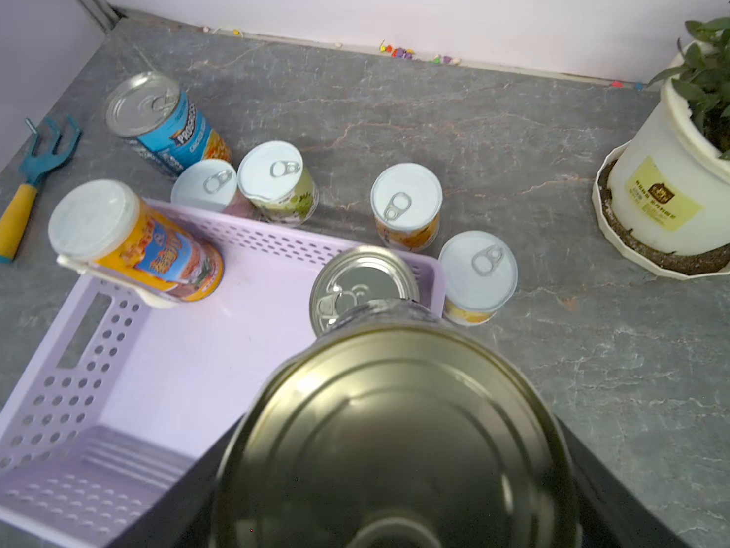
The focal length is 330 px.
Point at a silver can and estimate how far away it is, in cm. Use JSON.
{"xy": [366, 273], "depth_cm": 25.9}
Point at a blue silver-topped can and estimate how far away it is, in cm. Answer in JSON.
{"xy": [152, 115], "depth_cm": 34.9}
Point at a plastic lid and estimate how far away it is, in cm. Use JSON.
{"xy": [478, 259], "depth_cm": 31.4}
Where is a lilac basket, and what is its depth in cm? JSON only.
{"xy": [110, 417], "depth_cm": 33.8}
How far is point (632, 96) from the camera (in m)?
0.450
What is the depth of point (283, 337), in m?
0.356
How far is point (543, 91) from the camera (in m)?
0.463
